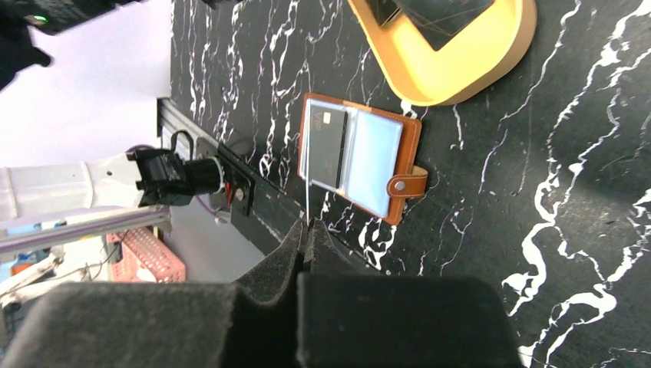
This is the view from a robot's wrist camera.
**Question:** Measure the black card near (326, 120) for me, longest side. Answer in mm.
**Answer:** Approx. 84 mm.

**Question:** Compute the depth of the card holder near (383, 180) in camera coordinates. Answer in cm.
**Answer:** Approx. 31.9 cm.

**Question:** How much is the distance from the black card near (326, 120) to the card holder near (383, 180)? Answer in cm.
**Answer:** Approx. 9.6 cm.

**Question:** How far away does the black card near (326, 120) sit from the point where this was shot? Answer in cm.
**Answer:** Approx. 36.2 cm.

